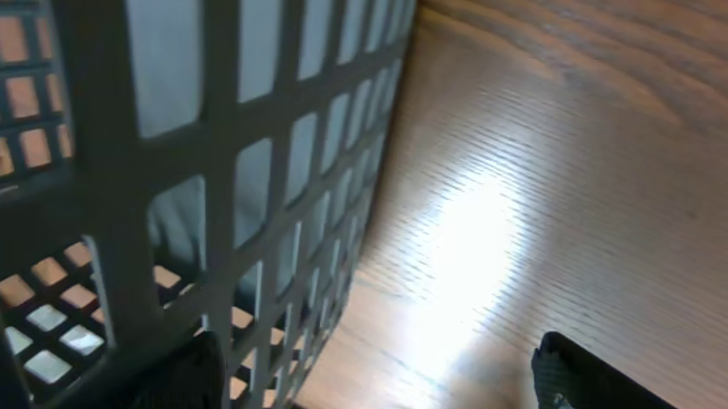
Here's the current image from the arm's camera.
[INFO] point (689, 81) distance from lens: 0.19 meters
[INFO] point (684, 195) distance from lens: 0.22 meters
[INFO] front-most of point (558, 11), point (428, 216): Point (558, 11)
[INFO] point (533, 61) observed depth: 0.22 meters
[INFO] measured depth of point (589, 239): 0.25 meters
[INFO] Distance (point (558, 11), point (637, 46)): 0.04 meters
[INFO] point (637, 46) camera depth: 0.20 meters
